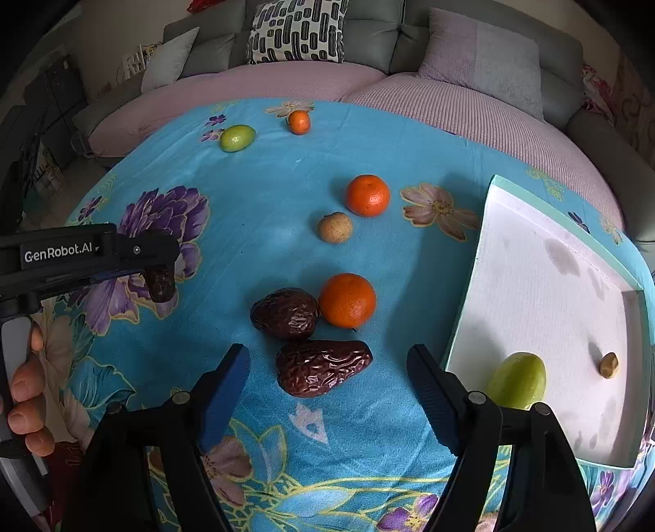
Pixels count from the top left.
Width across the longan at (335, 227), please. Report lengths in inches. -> Just about 1 inch.
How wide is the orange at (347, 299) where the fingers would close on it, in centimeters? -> The orange at (347, 299): about 4 centimeters.
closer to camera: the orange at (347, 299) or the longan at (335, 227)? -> The orange, it seems.
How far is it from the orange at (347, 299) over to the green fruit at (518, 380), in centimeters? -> Estimated: 12 centimeters.
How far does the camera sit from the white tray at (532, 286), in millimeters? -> 167 millimeters.
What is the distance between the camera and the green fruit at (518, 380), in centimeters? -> The green fruit at (518, 380) sits about 10 centimeters away.
